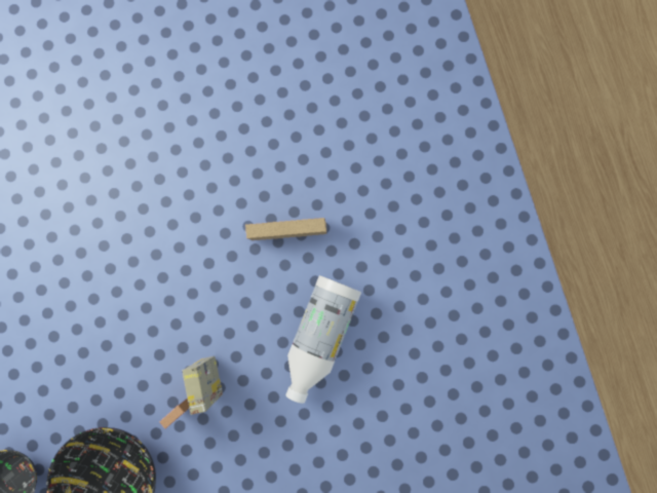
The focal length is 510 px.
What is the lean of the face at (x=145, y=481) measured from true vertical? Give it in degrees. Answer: 49
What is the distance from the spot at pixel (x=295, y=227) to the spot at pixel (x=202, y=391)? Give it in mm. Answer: 267
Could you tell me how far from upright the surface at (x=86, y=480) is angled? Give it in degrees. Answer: 53
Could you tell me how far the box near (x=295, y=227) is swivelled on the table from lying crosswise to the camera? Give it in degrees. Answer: 5
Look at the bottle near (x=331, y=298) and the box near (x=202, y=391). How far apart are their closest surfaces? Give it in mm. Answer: 103
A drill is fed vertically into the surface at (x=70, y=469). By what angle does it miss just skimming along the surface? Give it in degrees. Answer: 41
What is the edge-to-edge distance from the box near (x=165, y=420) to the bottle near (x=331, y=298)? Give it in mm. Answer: 139
